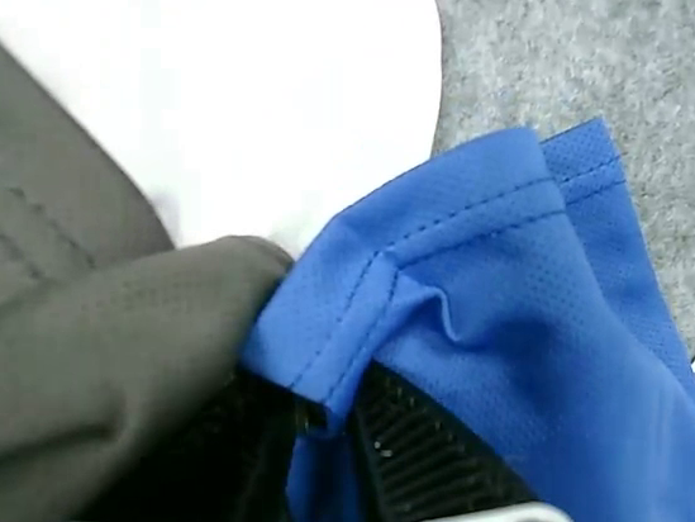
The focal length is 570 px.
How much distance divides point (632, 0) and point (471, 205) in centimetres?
8.1

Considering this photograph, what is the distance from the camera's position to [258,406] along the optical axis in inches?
4.28

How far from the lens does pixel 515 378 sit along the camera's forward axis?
0.132 m

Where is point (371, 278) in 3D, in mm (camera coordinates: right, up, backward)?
(5, -4, -123)

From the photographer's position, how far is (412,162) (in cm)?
14.2

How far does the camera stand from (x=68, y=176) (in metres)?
0.117

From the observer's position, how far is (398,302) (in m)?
0.125

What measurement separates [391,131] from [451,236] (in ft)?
0.105

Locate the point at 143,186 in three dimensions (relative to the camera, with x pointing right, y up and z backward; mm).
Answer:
(-46, 17, -130)

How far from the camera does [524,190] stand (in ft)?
0.398

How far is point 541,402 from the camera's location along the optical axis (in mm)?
130

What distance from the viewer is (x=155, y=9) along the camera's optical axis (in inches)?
4.93

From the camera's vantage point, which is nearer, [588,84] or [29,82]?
[29,82]

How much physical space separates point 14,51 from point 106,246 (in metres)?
0.046

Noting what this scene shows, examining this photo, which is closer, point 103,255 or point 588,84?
point 103,255

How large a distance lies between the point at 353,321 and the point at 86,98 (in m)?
0.075

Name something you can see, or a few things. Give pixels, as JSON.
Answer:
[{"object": "dark olive cloth", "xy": [58, 347]}]

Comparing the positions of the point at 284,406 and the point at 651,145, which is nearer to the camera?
the point at 284,406
